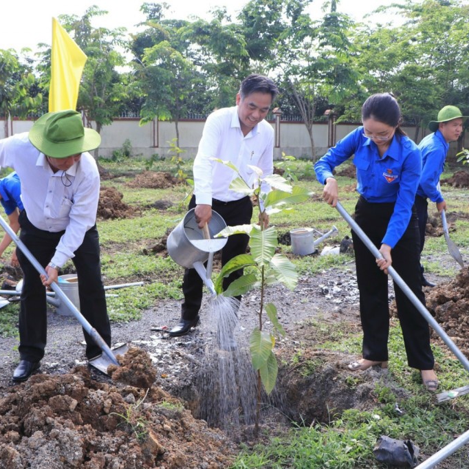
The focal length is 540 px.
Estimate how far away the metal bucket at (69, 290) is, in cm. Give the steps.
Edges: (69, 274), (67, 316)
Actual span ≈ 37.9 cm
Apparent span = √((69 - 67)² + (316 - 274)²) = 42 px
Distance from the camera = focal length · actual span / apparent span = 540 · 37.9 / 42 = 487.3 cm
